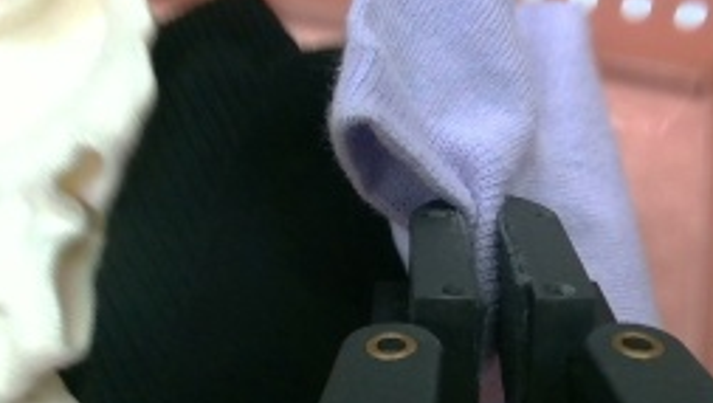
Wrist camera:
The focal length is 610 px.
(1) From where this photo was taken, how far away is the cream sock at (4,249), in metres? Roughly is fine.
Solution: about 0.13 metres
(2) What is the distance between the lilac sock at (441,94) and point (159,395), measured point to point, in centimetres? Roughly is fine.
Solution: about 7 centimetres
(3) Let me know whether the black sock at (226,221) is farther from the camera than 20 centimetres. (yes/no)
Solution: no
